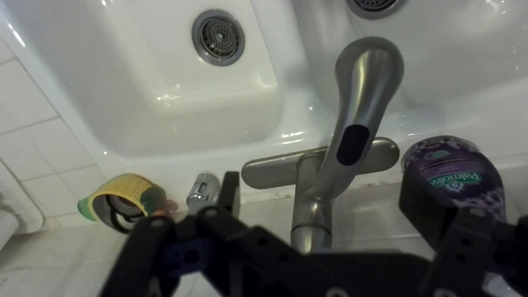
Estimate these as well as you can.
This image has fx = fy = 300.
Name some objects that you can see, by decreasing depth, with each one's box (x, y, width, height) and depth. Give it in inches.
- white double sink: [0, 0, 528, 202], 27.0 in
- metal sink drain: [192, 10, 53, 56], 25.3 in
- brushed metal faucet: [186, 172, 35, 42], 20.5 in
- purple dish soap bottle: [401, 136, 105, 86], 14.8 in
- brushed metal faucet: [290, 37, 114, 216], 9.0 in

